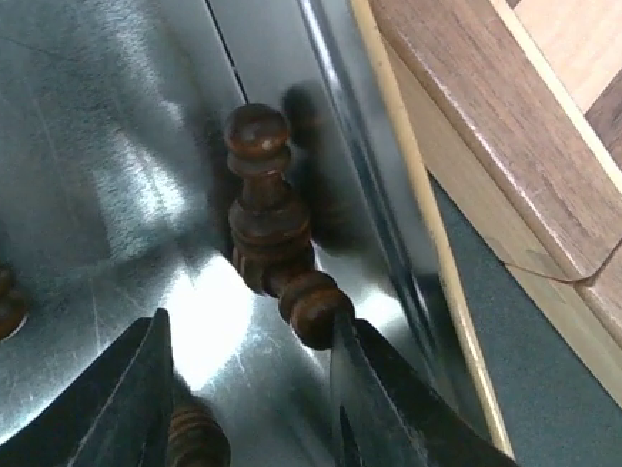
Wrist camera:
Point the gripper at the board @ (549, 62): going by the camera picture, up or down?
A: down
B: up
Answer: B: up
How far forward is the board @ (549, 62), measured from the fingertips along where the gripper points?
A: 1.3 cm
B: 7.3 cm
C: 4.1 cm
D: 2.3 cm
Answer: C: 4.1 cm
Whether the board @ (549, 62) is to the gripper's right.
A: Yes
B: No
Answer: A: Yes
